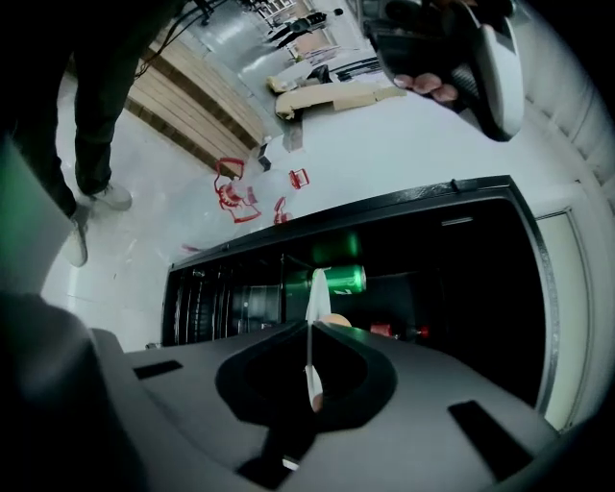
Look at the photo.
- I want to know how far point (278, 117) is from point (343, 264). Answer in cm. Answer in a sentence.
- Point (343, 264) lies at a distance from point (278, 117) of about 171.8 cm.
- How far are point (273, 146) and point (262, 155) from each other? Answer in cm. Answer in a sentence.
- In the real scene, point (273, 146) and point (262, 155) are separated by 13.8 cm, point to point.
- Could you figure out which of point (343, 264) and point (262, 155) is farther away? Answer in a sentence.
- Between point (343, 264) and point (262, 155), the object deeper in the scene is point (262, 155).
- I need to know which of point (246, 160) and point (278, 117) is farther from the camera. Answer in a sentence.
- Comparing how far point (246, 160) and point (278, 117) are from the camera, the farther is point (278, 117).
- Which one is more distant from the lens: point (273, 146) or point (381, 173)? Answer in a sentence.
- Given point (273, 146) and point (381, 173), the farther one from the lens is point (273, 146).
